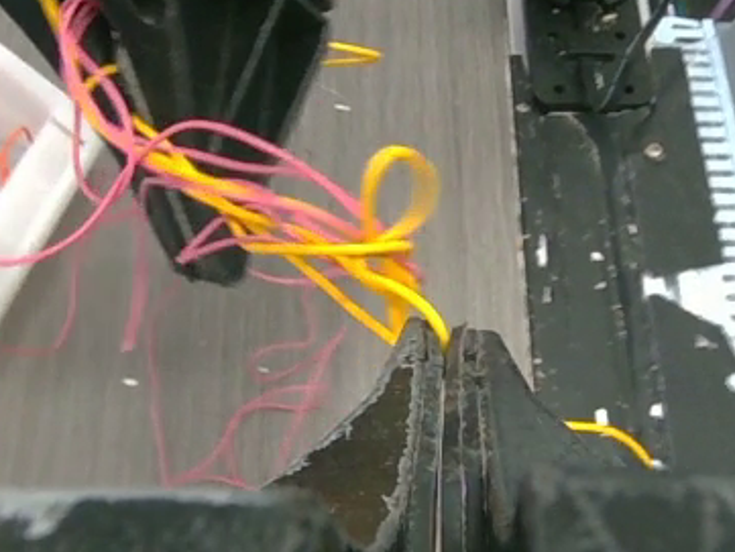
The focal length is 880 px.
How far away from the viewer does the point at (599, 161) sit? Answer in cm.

It's about 47.5 centimetres away.

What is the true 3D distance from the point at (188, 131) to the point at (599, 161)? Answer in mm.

About 307 millimetres.

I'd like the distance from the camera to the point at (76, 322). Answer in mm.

449 millimetres.

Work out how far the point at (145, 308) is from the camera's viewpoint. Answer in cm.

Depth: 45.0 centimetres.

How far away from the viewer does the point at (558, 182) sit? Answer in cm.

Looks like 47.1 centimetres.

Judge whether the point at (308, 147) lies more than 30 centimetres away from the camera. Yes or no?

Yes

